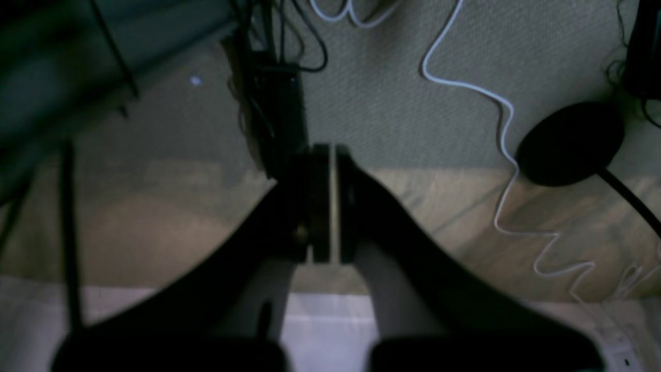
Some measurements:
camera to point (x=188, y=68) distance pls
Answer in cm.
about 55.1cm
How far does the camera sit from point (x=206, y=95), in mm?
about 588mm
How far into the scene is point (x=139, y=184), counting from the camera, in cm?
about 74.0cm
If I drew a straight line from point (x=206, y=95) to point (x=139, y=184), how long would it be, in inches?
about 13.5in
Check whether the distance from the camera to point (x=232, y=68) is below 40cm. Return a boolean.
false
